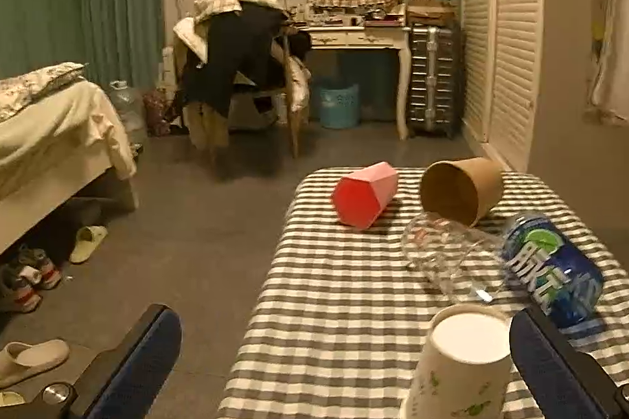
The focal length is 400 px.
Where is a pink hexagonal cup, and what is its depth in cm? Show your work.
Position in the image: (365, 192)
Edges: (344, 176), (384, 208)
Size in pixels = √((384 - 344)² + (208 - 176)²) = 51 px
Physical size ≈ 6.0 cm
Distance = focal length × physical size / size in pixels = 400 × 6.0 / 51 = 47.1 cm
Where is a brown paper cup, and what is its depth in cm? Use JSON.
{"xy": [462, 192], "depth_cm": 48.6}
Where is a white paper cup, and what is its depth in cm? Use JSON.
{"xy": [451, 414], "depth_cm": 19.9}
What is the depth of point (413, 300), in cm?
35.9
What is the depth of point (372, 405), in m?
0.251
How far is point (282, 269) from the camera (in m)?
0.406
